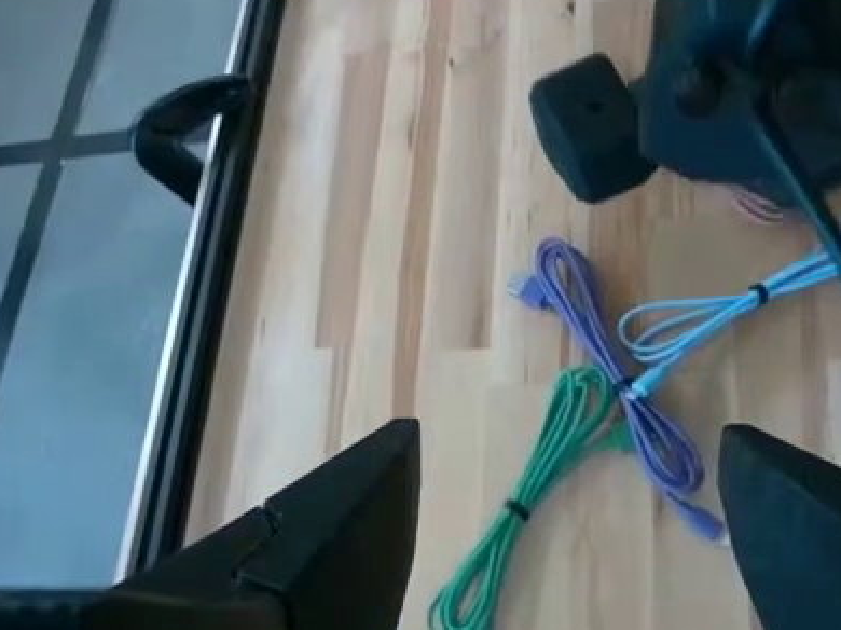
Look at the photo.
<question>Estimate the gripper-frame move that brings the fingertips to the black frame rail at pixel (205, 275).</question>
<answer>left: 0.220 meters, down: 0.062 meters and forward: 0.365 meters</answer>
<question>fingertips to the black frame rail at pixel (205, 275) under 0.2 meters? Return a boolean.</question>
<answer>false</answer>
